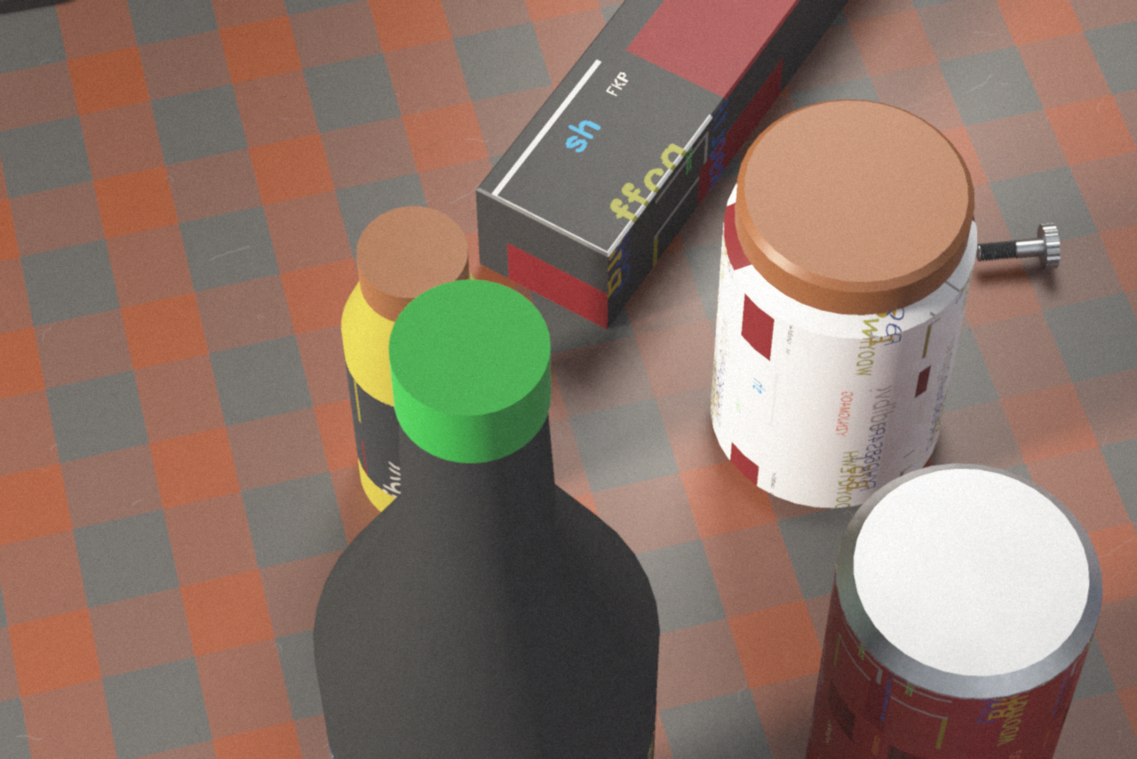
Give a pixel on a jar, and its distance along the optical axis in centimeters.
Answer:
(840, 300), 76.3 centimeters

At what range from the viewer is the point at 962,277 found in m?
0.781

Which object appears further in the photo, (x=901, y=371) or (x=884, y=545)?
(x=901, y=371)

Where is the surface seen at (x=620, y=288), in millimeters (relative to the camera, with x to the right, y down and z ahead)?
(16, -28, 883)

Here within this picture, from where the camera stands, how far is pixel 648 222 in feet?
2.875

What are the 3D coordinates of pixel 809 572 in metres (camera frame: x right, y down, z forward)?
(0.071, 0.057, 0.846)

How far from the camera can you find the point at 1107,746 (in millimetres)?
816

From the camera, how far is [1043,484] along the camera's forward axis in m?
0.861

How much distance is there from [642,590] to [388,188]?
32.4 cm

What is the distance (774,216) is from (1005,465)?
141 mm

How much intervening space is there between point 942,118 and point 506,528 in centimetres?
41.5

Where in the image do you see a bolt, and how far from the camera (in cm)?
(1026, 248), 89.6 cm

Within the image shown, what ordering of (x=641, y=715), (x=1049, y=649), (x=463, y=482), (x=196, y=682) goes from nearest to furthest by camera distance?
(x=463, y=482) → (x=641, y=715) → (x=1049, y=649) → (x=196, y=682)

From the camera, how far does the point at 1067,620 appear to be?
27.56 inches

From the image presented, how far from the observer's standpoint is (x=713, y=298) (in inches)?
35.34

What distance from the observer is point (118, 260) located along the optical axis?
0.906 m

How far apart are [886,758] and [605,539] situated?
0.157 metres

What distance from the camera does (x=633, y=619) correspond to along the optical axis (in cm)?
61.4

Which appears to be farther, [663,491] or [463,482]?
[663,491]
